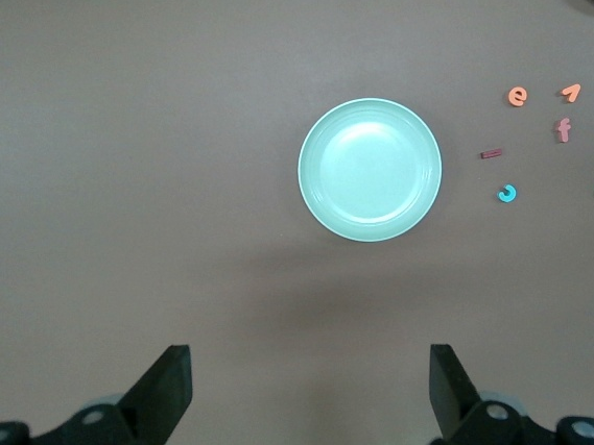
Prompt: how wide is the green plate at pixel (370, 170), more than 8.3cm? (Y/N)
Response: Y.

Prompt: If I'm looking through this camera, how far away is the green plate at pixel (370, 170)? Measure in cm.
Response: 57.7cm.

